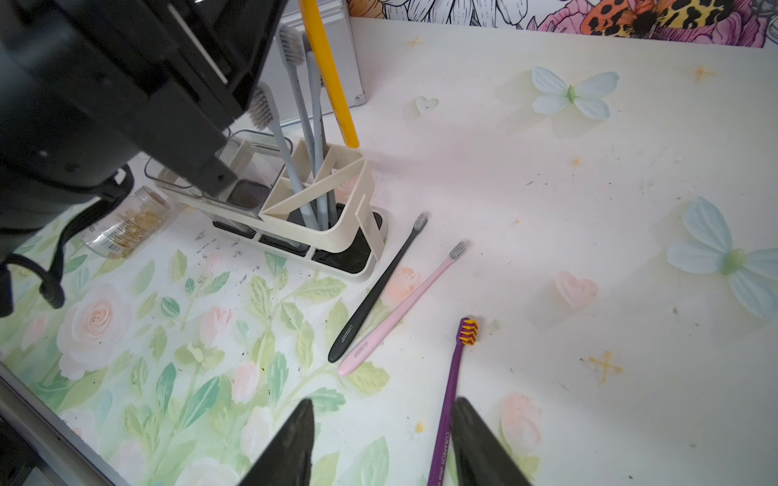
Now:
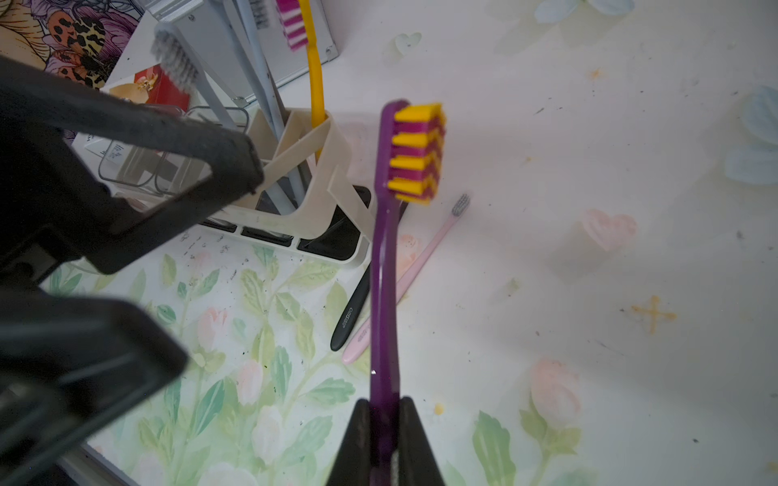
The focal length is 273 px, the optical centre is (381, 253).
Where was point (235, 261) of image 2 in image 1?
[246, 267]
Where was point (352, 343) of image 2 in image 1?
[348, 357]
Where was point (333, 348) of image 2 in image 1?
[330, 359]
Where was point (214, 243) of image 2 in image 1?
[229, 247]
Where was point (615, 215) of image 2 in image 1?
[582, 279]
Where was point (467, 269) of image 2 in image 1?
[457, 305]
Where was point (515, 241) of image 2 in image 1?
[500, 288]
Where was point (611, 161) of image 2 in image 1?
[582, 234]
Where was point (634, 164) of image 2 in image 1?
[600, 240]
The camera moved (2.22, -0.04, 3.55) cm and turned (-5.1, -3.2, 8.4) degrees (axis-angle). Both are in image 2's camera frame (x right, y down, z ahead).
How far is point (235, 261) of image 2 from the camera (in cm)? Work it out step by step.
Same point in image 1: (246, 267)
Lens distortion: small
Corrected for the turn = (246, 267) rotated by (5.1, 3.2, -8.4) degrees = (267, 261)
Parallax in x = 267 − 235 = 32 px
Pixels from centre = 267 − 381 = -114 px
Depth = (focal length × move right − pixels from centre × move ahead) / parallax = (273 × 2.22 − (-114) × 3.55) / 32 = (606.06 − (-404.7)) / 32 = 1010.76 / 32 = 31.6 cm
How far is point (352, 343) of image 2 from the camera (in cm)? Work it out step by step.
Same point in image 1: (348, 357)
Lens distortion: small
Corrected for the turn = (348, 357) rotated by (5.1, 3.2, -8.4) degrees = (377, 332)
Parallax in x = 377 − 352 = 25 px
Pixels from centre = 377 − 381 = -4 px
Depth = (focal length × move right − pixels from centre × move ahead) / parallax = (273 × 2.22 − (-4) × 3.55) / 25 = (606.06 − (-14.2)) / 25 = 620.26 / 25 = 24.8 cm
